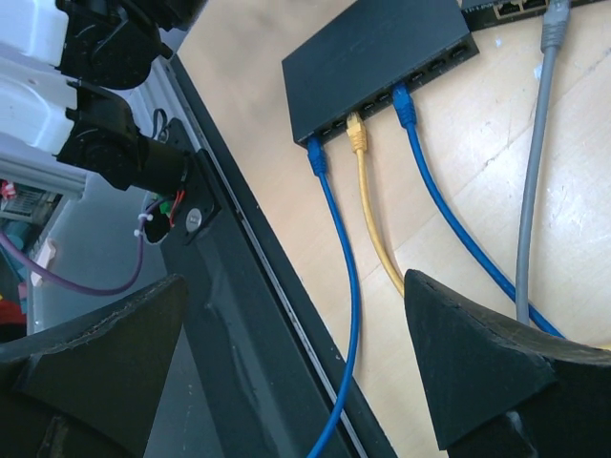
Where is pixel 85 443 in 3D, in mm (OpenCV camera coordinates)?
(-49, 47, 82)

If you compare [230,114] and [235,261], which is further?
[230,114]

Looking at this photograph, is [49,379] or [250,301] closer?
[49,379]

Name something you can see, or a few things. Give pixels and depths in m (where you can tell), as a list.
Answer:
- blue plug (315, 157): 0.322 m
- yellow plug (358, 134): 0.297 m
- grey cable (535, 172)
- black rail (249, 316): 0.354 m

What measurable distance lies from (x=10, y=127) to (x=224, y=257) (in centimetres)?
22.4

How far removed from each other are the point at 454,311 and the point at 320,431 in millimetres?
224

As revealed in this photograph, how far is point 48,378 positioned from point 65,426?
1.3 centimetres

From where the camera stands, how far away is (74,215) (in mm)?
721

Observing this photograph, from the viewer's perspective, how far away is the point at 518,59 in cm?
24.8

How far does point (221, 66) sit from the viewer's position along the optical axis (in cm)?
49.5

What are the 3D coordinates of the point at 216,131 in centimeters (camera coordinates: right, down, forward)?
(-11.3, -12.4, 46.5)

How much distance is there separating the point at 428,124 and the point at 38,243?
87.1 cm

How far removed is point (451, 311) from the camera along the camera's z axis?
0.329 feet

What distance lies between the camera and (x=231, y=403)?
1.130 feet

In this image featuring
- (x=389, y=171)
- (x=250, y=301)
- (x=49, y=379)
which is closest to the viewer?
(x=49, y=379)

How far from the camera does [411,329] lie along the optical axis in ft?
0.456

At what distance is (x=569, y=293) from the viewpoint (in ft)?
0.665

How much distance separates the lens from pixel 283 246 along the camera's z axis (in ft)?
1.140
